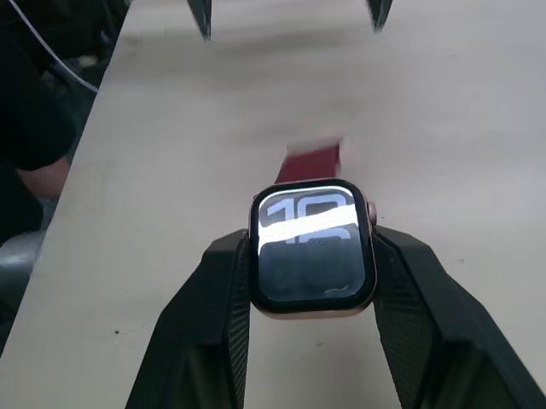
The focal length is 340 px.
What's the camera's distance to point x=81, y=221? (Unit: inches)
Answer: The camera is 7.1 in from point x=81, y=221.
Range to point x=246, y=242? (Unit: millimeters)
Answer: It's 90 mm away.
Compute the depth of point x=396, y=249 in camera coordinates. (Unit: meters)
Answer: It's roughly 0.077 m from the lens.
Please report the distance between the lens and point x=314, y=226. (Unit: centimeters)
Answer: It's 8.9 cm away.
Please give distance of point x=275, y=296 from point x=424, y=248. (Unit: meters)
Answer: About 0.036 m.
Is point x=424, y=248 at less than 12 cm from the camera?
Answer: yes
